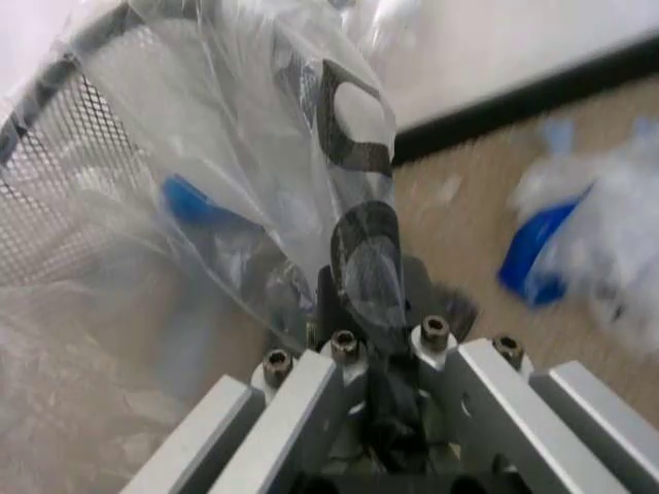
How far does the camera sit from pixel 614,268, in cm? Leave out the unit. 28.9
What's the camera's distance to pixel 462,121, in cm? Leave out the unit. 48.2
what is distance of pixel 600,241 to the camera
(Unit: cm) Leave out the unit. 29.6
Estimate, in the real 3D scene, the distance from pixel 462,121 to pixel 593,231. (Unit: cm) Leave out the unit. 22.4
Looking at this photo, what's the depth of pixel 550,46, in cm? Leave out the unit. 42.4
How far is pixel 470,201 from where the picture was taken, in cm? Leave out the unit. 46.2
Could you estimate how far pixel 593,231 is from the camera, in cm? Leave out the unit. 30.2
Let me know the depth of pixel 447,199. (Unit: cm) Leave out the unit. 47.5
